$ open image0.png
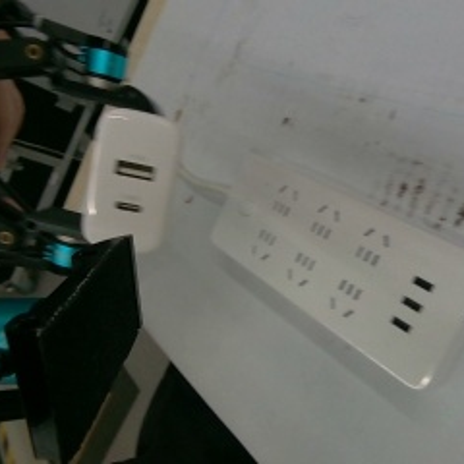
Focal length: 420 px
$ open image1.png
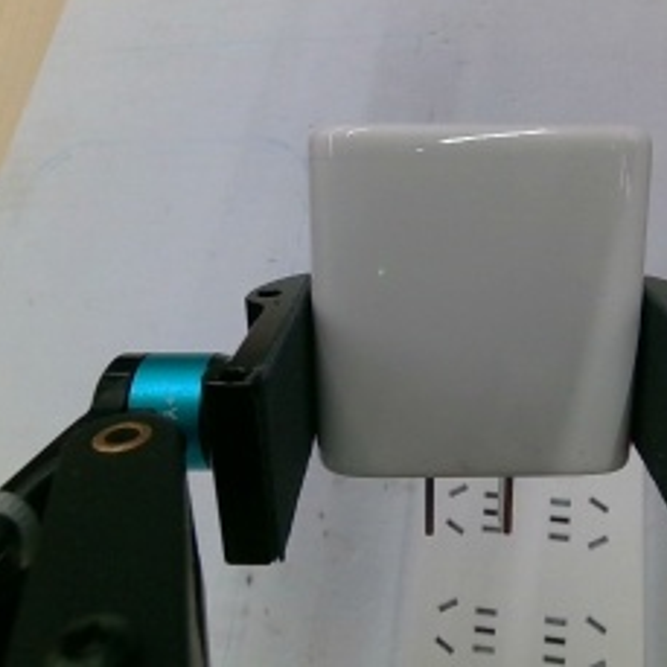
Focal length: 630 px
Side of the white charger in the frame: right.
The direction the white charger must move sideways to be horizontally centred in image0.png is right.
